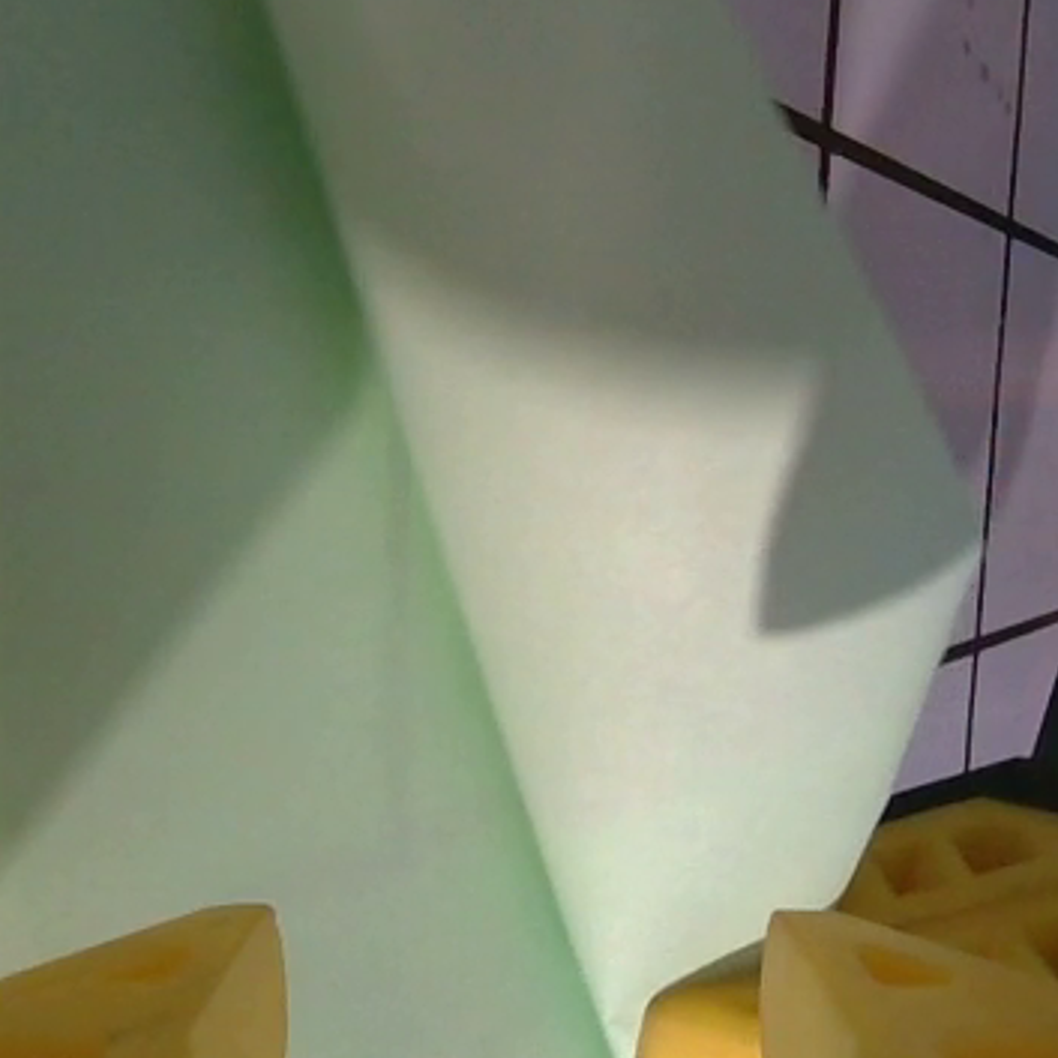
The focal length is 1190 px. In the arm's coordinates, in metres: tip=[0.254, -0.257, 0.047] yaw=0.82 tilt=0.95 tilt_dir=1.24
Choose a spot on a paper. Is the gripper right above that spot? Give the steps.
Paper: pixel (298, 558)
Going straight down, the gripper lands at: (217, 852)
Gap right in the picture ≈ 0.012 m
Gap up in the picture ≈ 0.029 m
Picture right, in the arm's axes = (cos(yaw), sin(yaw)) = (cos(0.82), sin(0.82)) = (0.682, 0.731)
Picture up, in the arm's axes = (-sin(yaw), cos(yaw)) = (-0.731, 0.682)
Move = gap right × picture right + gap up × picture up = 0.012 × (0.682, 0.731) + 0.029 × (-0.731, 0.682) = (-0.013, 0.029) m
Target = tip + move = (0.254, -0.257) + (-0.013, 0.029) = (0.241, -0.228) m
Distance to move = √((-0.013)² + 0.029²) = 0.032 m
Lined up (within 0.02 m)? 0.032 ≥ 0.02, so no
